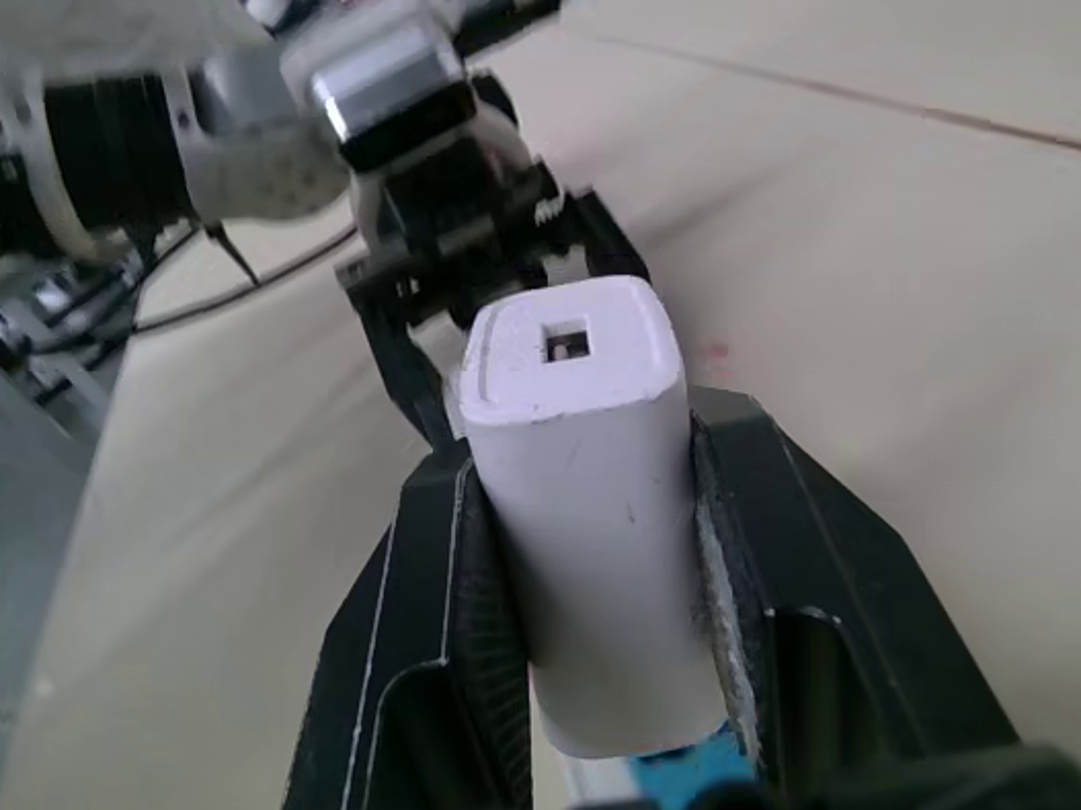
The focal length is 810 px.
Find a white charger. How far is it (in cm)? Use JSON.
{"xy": [589, 528], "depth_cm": 7.8}
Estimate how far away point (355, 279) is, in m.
0.245
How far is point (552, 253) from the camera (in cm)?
27.0
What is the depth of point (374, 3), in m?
0.196
